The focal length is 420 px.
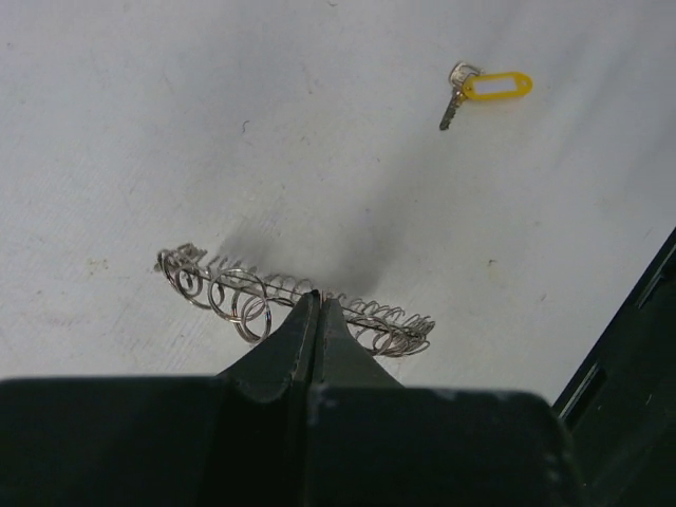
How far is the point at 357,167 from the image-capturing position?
0.305 metres

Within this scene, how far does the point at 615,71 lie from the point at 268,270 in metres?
0.301

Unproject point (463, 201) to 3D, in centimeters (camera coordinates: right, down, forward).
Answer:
(9.5, -4.3, 31.1)

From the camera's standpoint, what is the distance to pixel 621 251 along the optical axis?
1.048 feet

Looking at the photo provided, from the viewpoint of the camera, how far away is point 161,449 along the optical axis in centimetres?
3.0

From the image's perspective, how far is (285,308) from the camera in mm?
309

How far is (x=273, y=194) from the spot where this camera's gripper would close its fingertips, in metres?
0.171

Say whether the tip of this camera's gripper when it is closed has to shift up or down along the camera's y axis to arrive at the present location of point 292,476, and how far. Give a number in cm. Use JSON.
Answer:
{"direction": "down", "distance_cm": 1.8}

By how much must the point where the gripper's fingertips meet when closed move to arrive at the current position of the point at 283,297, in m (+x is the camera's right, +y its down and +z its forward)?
(-0.034, 0.012, 0.158)

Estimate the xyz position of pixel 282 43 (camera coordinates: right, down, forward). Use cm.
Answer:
(-3.8, -15.5, 29.8)

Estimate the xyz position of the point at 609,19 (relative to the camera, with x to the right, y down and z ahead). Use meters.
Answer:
(0.206, -0.179, 0.308)

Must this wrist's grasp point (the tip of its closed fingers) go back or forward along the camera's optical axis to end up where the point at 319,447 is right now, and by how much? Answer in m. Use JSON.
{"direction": "back", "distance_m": 0.117}

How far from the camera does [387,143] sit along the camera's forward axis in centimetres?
30.5

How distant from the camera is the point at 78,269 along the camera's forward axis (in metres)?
0.299

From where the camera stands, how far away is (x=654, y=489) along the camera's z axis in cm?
33.1

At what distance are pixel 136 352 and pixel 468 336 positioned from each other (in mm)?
249

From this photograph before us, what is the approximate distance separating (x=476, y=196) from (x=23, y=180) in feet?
1.081

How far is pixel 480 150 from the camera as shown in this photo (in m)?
0.309

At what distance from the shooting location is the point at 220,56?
29.6 cm

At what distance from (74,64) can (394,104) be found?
0.230 metres

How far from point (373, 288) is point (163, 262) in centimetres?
15.5

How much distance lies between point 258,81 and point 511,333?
26.7cm
